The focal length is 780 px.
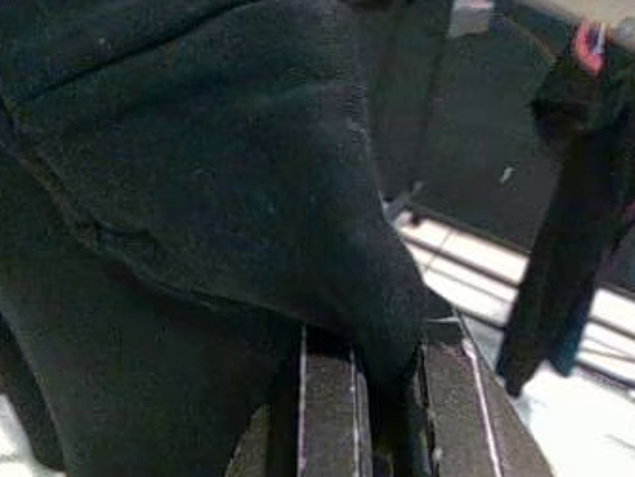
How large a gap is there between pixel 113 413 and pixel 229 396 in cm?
2.3

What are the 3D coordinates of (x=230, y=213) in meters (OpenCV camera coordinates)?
(-0.010, -0.003, 0.091)

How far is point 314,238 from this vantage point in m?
0.086

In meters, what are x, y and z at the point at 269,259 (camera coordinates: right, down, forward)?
(-0.005, 0.002, 0.089)

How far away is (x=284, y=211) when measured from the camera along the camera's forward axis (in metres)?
0.088

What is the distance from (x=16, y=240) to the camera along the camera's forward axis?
4.41 inches

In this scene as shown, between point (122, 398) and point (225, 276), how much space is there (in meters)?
0.041

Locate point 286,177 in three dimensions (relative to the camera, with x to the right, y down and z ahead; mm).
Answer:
(-4, -7, 89)

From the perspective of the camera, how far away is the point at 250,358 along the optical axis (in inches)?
4.22

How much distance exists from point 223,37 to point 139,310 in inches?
1.64

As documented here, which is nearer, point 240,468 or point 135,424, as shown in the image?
point 240,468

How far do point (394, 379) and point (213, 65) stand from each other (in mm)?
42

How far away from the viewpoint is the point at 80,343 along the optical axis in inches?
4.67

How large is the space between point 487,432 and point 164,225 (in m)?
0.044

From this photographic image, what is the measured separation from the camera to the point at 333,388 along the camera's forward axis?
0.260 feet

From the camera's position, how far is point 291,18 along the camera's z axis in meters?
0.093

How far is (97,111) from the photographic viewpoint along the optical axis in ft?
0.310

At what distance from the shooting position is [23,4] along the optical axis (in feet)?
0.313
